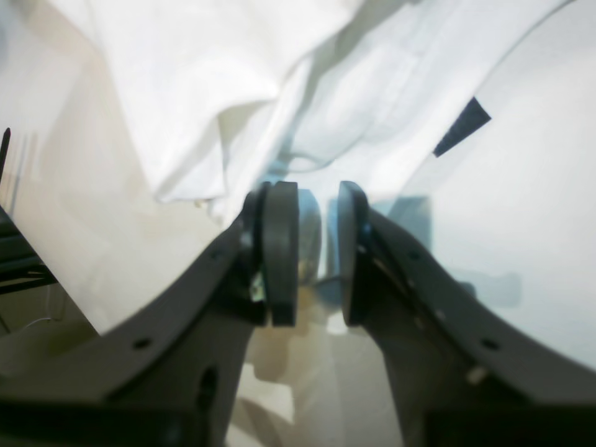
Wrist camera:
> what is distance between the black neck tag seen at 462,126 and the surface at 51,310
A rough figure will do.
Straight line: 149 cm.
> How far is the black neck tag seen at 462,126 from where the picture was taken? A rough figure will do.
Maybe 11 cm.
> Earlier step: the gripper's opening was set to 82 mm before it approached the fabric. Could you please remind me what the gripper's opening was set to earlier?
The gripper's opening was set to 82 mm.
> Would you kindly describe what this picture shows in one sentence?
A dark two-fingered gripper is positioned over rumpled white fabric with a small black patch on it, lying on a pale surface.
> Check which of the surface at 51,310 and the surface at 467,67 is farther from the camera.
The surface at 51,310 is more distant.
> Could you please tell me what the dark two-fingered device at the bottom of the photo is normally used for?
Gripping and holding objects
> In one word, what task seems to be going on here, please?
Folding
